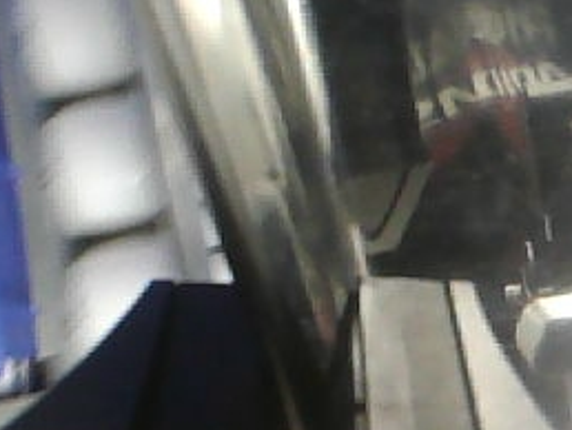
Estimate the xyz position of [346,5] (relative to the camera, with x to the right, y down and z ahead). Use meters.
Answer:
(0.012, -0.042, 0.216)

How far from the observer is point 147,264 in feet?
0.914

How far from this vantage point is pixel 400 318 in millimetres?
110

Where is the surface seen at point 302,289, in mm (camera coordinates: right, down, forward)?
(2, 7, 109)

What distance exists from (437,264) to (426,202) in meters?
0.016

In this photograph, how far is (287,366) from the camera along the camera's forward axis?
0.108 m

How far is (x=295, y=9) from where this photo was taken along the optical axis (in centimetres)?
10.7

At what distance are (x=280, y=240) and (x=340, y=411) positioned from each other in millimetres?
17

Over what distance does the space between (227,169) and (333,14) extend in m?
0.123

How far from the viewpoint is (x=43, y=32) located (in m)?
0.276

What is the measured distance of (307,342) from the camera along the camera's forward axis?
0.109 meters

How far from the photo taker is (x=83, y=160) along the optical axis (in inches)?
10.71

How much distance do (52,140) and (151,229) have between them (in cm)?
3.4

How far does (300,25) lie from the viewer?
0.107 m

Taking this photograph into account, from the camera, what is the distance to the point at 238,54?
9.8cm

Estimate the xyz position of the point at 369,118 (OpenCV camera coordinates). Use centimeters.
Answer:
(1.7, -2.0, 22.1)

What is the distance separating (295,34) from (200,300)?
2.9 centimetres
